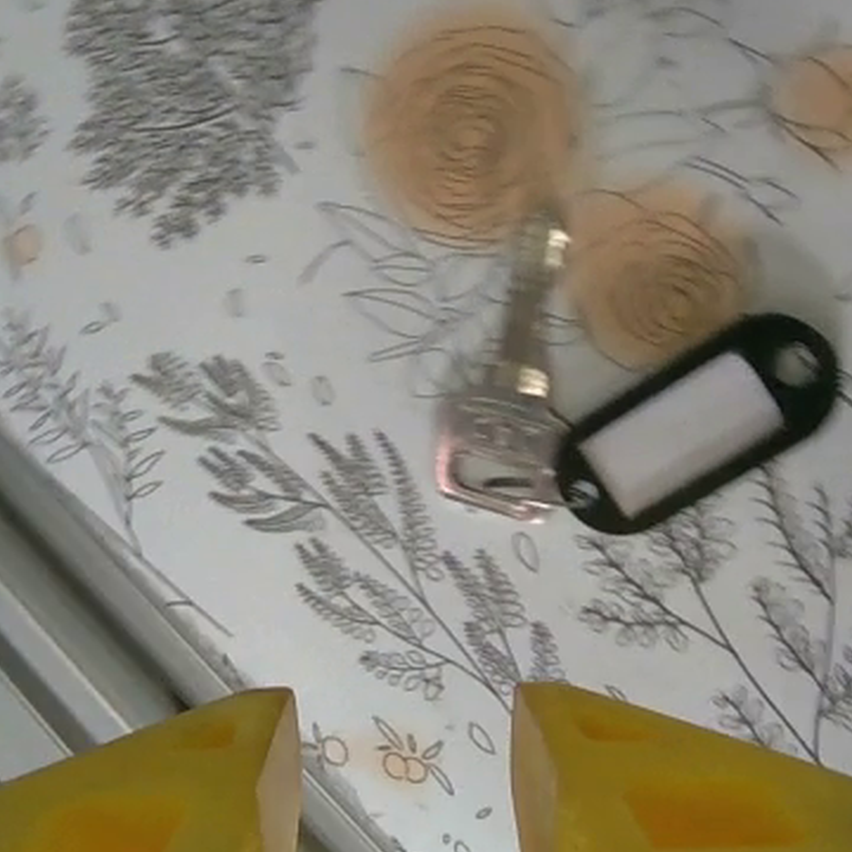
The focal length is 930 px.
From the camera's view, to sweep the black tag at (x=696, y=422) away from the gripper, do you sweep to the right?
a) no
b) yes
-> b) yes
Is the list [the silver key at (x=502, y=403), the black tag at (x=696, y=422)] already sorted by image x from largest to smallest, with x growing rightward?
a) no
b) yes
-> a) no
